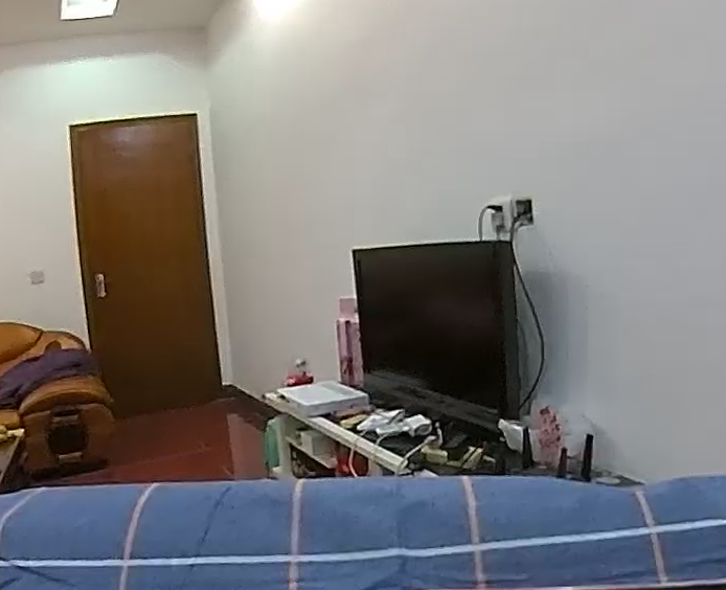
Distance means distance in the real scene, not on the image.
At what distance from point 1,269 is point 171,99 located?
1651mm

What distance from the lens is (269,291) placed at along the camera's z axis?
3.594 m

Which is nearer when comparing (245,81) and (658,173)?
(658,173)

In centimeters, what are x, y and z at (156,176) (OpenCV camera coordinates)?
(-140.5, -88.4, 429.0)

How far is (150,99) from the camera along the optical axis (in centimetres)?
426.9

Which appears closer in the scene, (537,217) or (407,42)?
(537,217)

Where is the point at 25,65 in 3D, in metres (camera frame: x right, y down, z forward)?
(-2.251, -1.755, 3.852)

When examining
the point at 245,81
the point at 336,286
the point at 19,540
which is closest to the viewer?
the point at 19,540

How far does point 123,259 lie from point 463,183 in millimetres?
2957

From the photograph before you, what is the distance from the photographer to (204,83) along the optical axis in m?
4.449

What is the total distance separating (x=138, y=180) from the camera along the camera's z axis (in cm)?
422.8

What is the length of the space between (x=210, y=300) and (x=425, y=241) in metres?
2.655

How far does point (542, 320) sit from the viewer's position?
163.2 centimetres

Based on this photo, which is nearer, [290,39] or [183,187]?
[290,39]

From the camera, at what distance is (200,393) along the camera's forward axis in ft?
14.449

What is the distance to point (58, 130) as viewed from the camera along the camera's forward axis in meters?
3.968

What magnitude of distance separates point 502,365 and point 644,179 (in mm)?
585

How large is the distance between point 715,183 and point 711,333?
302 millimetres

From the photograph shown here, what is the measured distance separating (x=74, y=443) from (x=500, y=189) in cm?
242.6

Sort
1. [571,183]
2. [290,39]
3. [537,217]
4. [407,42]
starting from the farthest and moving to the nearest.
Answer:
1. [290,39]
2. [407,42]
3. [537,217]
4. [571,183]

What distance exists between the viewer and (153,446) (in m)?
3.460

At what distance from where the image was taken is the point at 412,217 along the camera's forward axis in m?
2.190

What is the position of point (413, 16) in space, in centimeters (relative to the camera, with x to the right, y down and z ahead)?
(17.5, -96.9, 204.8)
